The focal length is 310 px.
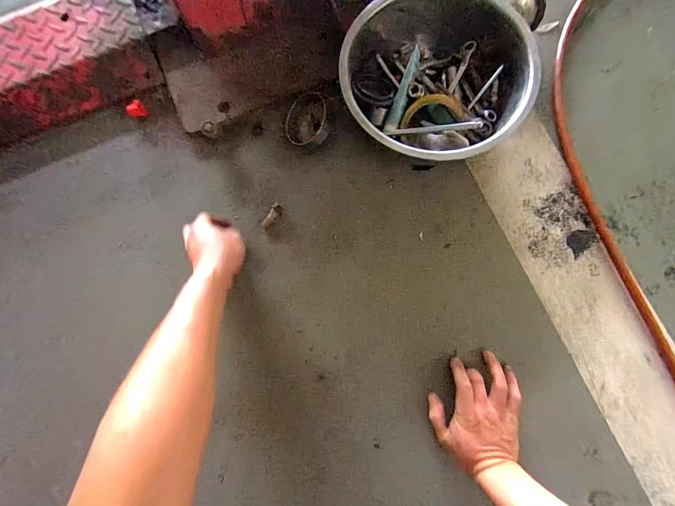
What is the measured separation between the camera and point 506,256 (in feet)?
1.624

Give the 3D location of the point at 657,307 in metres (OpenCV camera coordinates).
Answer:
(0.504, 0.085, 0.480)

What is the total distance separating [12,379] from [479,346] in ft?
2.525

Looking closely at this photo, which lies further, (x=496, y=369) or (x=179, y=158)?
(x=179, y=158)

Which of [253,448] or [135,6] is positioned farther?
[135,6]

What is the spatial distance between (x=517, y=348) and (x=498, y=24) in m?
0.489

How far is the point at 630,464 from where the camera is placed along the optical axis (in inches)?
17.26

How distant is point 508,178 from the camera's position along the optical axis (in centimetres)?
50.9

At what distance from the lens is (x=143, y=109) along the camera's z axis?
1.775 ft

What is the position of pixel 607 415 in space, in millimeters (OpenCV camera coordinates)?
(399, 240, 451)

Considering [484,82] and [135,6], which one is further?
[135,6]

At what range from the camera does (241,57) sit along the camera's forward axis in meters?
0.520

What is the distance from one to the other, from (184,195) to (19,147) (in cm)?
32.0

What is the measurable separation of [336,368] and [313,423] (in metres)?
0.095

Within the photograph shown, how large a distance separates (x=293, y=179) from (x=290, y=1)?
268 mm

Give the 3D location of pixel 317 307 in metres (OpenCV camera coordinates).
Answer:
(-0.035, 0.096, 0.540)

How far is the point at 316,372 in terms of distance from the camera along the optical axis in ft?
1.725

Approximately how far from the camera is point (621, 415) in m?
0.449

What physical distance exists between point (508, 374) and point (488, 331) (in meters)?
0.071

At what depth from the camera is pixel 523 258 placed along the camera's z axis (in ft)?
1.605

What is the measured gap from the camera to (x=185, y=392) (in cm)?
26.4
